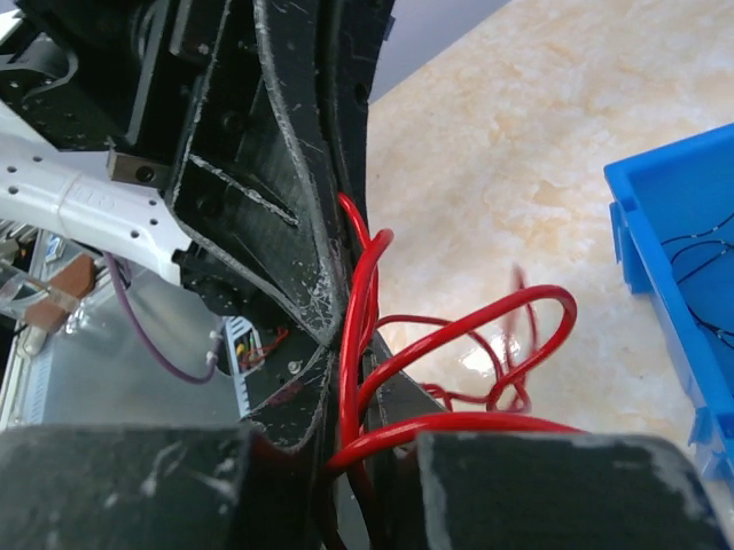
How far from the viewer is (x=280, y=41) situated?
0.12m

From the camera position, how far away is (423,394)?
93 mm

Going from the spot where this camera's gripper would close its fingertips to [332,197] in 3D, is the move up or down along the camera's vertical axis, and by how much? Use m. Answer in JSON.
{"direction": "up", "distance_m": 0.043}

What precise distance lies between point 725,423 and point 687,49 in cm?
41.3

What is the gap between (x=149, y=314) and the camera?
65.7 cm

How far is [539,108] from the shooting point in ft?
1.64

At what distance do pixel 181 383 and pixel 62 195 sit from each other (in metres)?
0.26

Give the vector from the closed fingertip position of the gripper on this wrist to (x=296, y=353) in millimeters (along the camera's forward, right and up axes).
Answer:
(330, -71, -59)

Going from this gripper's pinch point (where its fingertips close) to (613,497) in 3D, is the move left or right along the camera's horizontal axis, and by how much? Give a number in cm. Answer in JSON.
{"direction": "right", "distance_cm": 2.1}

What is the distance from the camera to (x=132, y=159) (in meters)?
0.15

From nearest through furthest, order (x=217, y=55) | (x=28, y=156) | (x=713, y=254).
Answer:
(x=217, y=55) < (x=713, y=254) < (x=28, y=156)

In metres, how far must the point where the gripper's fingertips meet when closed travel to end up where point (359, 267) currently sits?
0.04

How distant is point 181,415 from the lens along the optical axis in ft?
1.71

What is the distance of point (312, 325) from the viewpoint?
0.12 m

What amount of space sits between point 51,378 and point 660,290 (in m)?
0.81

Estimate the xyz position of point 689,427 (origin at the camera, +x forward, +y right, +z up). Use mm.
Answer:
(295, 214, -99)

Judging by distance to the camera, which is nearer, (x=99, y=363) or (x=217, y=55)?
(x=217, y=55)

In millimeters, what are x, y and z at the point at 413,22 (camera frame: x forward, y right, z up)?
(655, 68, 377)

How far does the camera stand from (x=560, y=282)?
15.28 inches

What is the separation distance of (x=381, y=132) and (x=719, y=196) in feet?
1.36

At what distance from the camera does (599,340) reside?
349 mm

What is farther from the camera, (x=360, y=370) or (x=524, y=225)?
(x=524, y=225)

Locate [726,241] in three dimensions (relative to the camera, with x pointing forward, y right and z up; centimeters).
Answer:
(32.6, 26.4, 2.8)

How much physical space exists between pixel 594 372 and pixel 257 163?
30.5 cm

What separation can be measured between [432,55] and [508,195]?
1.157 ft

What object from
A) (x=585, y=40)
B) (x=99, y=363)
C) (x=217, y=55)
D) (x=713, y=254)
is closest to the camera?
(x=217, y=55)

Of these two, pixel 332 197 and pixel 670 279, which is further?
pixel 670 279
